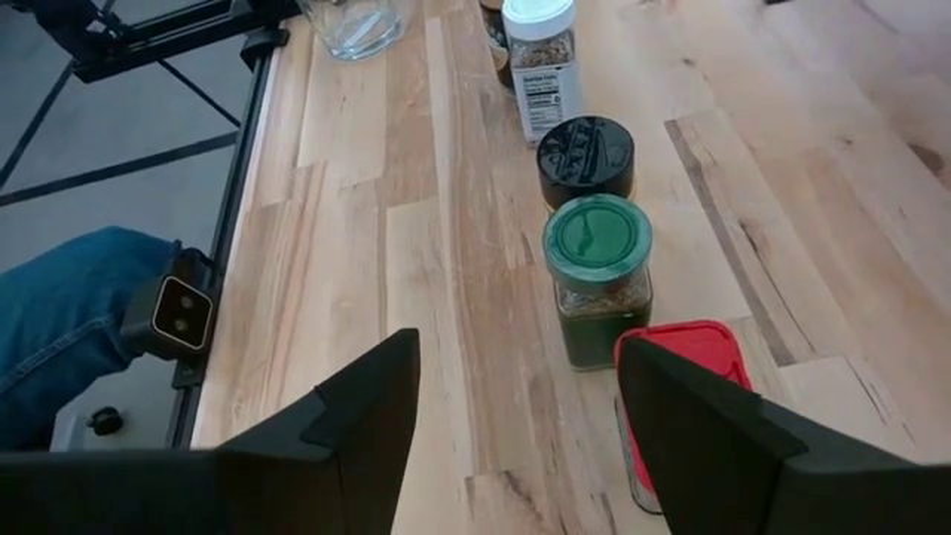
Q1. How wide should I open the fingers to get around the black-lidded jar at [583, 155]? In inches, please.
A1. 1.7 inches

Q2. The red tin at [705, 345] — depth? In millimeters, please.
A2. 192 millimeters

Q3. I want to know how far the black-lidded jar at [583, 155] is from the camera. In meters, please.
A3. 0.219 meters

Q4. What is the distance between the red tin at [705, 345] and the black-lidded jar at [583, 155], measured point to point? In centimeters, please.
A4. 9.7 centimeters

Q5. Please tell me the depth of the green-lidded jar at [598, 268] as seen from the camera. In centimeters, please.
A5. 19.3 centimeters

